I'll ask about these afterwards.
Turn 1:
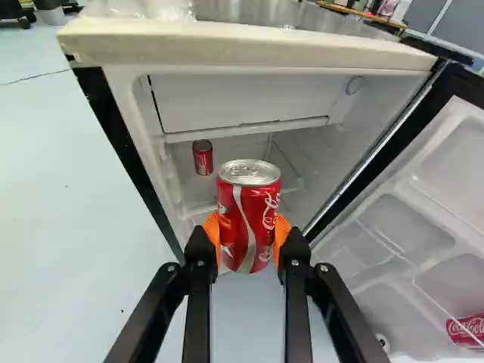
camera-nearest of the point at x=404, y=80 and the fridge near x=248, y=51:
The fridge near x=248, y=51.
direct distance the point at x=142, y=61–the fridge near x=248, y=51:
3.5 inches.
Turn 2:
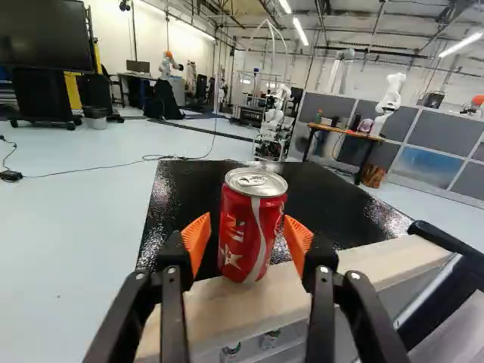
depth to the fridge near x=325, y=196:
15.2 inches.
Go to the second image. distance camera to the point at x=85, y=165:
80.3 inches.
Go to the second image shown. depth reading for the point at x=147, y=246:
8.2 inches.
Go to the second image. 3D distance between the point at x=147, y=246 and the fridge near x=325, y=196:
13.2 inches.
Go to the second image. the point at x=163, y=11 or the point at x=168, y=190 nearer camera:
The point at x=168, y=190.
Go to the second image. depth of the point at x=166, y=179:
14.2 inches.
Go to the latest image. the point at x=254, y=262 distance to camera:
6.4 inches.
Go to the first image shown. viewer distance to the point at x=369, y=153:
15.0 inches.
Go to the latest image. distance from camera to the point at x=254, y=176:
6.3 inches.
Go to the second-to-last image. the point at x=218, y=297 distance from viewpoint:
26.2 inches.
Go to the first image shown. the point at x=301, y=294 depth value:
4.2 inches.
